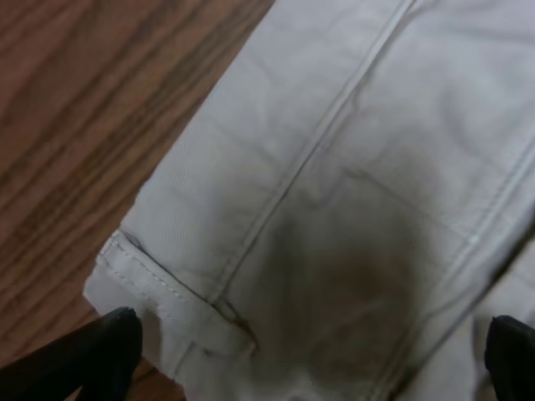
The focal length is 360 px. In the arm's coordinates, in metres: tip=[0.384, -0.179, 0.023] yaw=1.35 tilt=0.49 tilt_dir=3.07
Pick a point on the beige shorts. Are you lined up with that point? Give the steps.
Beige shorts: at (327, 267)
Spot straight below the gripper: (321, 299)
Offset right in the image ≈ 0.002 m
Offset up in the image ≈ 0.011 m
Image right, in the arm's axes = (cos(yaw), sin(yaw)) = (cos(1.35), sin(1.35)) = (0.219, 0.976)
Image up, in the arm's axes = (-sin(yaw), cos(yaw)) = (-0.976, 0.219)
Move = offset right × image right + offset up × image up = 0.002 × (0.219, 0.976) + 0.011 × (-0.976, 0.219) = (-0.010, 0.004) m
Target = tip + move = (0.384, -0.179) + (-0.010, 0.004) = (0.374, -0.175) m
Length of the move = √((-0.010)² + 0.004²) = 0.011 m
Lined up (within 0.02 m)? 0.011 < 0.02, so yes
